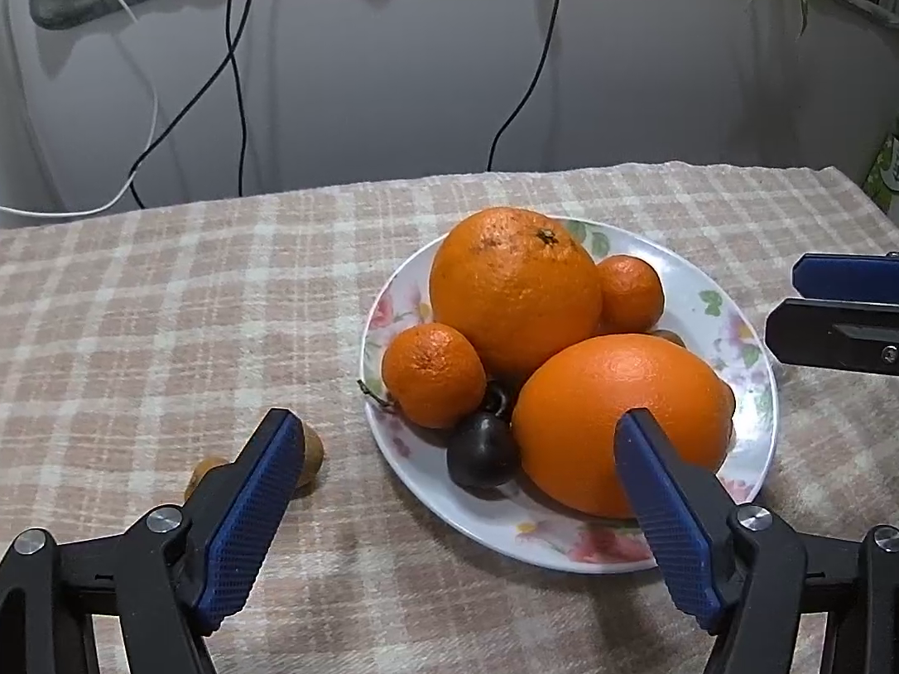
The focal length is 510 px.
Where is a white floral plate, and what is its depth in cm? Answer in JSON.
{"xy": [517, 525], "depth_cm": 15.4}
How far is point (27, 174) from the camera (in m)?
0.357
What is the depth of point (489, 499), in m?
0.163
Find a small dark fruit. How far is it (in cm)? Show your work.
Pixel: (480, 450)
Endpoints: (447, 465), (514, 439)
Span in the image = sqrt((514 - 447)^2 + (465 - 439)^2) = 72 px
True span: about 2.3 cm
Distance from the camera = focal length * true span / span in the image = 510 * 2.3 / 72 = 16.3 cm
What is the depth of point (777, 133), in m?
0.583
